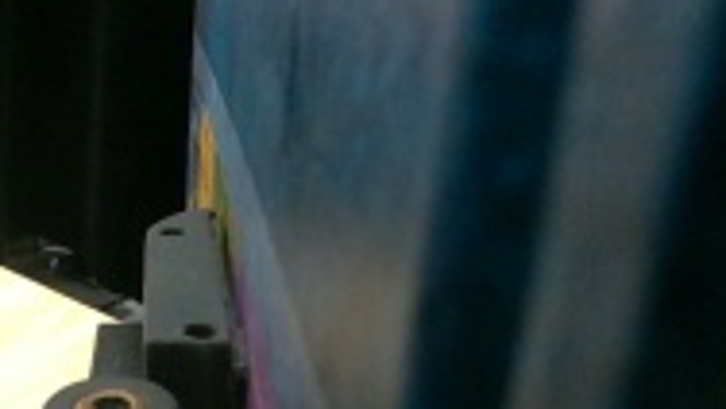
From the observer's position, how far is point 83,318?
0.58m

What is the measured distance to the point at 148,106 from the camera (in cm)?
156.5

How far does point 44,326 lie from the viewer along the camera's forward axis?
0.56 m

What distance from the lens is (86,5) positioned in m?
1.47

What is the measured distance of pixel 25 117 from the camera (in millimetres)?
1587

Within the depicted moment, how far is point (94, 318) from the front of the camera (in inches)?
22.82

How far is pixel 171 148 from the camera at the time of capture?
1.63 metres

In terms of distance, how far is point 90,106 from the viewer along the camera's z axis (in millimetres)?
1527

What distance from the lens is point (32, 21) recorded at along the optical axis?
1530mm
